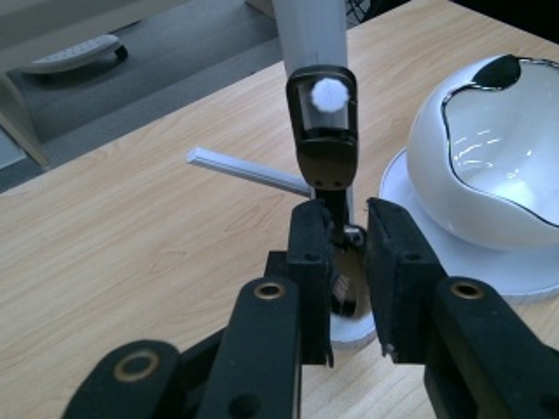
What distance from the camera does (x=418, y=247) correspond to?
80 millimetres

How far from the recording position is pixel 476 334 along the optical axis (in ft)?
0.18

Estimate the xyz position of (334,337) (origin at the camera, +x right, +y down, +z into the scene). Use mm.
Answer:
(36, 84, 245)

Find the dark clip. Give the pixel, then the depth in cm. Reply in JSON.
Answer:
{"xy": [324, 138], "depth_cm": 10.8}

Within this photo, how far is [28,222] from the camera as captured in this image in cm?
37.5

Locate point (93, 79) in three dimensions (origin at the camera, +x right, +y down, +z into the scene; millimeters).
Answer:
(-793, -558, 1681)

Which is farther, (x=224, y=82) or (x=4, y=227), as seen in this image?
(x=224, y=82)

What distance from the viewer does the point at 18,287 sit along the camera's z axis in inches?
13.02

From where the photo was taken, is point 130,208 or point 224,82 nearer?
point 130,208

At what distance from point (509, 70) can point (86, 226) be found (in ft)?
1.18

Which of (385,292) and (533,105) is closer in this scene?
(385,292)

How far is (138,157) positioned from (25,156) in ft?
4.03

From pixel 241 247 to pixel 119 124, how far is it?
1.31 m

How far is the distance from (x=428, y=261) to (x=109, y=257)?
31.3 centimetres

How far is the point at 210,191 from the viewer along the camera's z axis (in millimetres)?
362

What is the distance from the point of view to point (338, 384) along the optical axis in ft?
0.79

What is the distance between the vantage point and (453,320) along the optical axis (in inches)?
2.41

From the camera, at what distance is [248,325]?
0.06m
